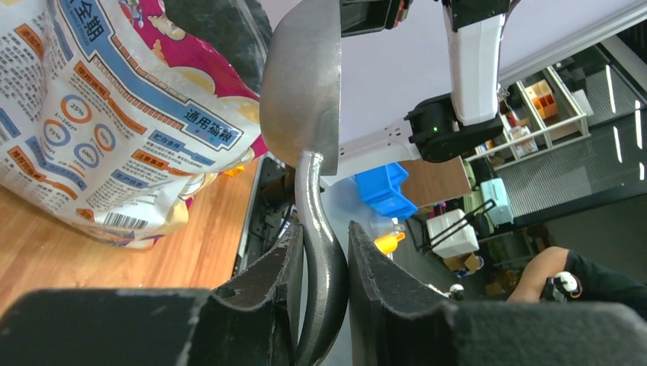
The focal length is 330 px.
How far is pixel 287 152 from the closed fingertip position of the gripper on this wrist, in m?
0.040

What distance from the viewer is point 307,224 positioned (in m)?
0.132

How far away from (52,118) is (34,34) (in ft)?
0.227

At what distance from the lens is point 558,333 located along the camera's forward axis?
32mm

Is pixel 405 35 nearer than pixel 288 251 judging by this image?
No

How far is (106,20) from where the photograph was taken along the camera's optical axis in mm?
239

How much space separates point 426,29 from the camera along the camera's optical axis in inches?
28.19

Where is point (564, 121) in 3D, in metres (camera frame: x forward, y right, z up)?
(3.822, 2.748, 0.755)

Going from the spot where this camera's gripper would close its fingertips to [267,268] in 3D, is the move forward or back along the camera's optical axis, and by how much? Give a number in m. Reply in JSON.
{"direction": "back", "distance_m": 0.061}

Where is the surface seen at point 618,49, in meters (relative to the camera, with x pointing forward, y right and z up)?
(3.840, 3.399, 1.612)

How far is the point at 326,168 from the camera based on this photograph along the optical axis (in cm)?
15.9

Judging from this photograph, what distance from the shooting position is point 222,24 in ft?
1.153

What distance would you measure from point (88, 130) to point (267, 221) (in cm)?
42.3

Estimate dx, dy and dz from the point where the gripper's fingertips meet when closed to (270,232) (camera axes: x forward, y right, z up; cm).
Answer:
(53.0, -12.0, -7.9)

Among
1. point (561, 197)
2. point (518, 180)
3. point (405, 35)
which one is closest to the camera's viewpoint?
point (405, 35)

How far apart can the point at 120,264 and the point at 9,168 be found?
179 mm

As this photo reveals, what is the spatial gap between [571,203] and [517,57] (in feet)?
12.194

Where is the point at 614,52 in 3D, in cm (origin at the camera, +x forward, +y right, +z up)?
(385.0, 336.4, 158.1)

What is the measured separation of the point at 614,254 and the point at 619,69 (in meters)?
2.124

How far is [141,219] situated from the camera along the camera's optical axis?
0.363 m

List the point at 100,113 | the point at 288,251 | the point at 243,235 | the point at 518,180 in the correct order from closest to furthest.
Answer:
1. the point at 288,251
2. the point at 100,113
3. the point at 243,235
4. the point at 518,180

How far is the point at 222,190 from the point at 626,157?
4.507 meters

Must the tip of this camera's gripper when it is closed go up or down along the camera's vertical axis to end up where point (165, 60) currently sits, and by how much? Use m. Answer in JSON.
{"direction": "up", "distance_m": 0.111}

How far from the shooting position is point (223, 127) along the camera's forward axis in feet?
1.032

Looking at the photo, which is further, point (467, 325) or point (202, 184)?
point (202, 184)

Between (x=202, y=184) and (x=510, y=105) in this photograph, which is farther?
(x=510, y=105)

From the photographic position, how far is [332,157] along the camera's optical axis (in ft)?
0.511
